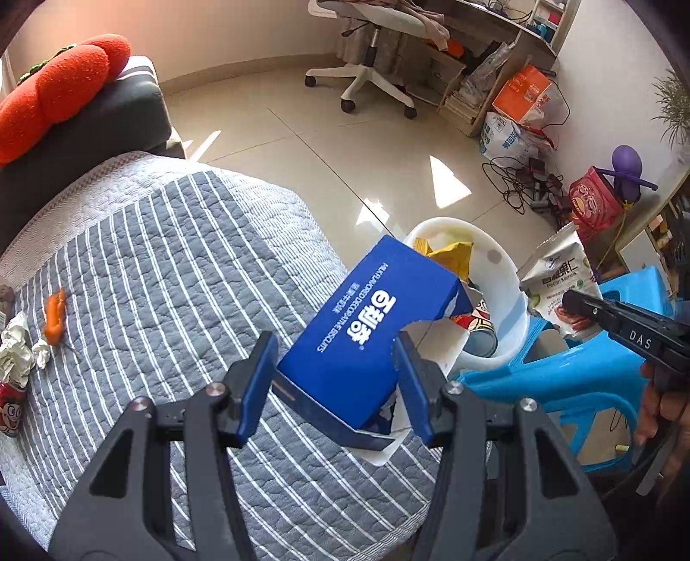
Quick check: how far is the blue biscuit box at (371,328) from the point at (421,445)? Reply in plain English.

Straight-line distance, the blue biscuit box at (371,328) to the point at (421,445): 184 millimetres.

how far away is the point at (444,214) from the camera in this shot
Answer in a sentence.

The distance between the lens and the point at (444,214) is 777 millimetres.

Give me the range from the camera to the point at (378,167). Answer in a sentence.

The point at (378,167) has a depth from the camera of 833 millimetres.

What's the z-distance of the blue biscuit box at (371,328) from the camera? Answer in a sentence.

The camera is separated from the blue biscuit box at (371,328) by 112 millimetres.

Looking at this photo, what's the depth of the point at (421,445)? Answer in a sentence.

The camera sees the point at (421,445) at a depth of 205 millimetres.

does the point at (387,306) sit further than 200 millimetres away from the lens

no

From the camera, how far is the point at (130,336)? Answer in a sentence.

Along the camera's viewing axis, the point at (130,336) is 210 millimetres out.

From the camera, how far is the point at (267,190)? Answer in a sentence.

The point at (267,190) sits 333 millimetres from the camera.

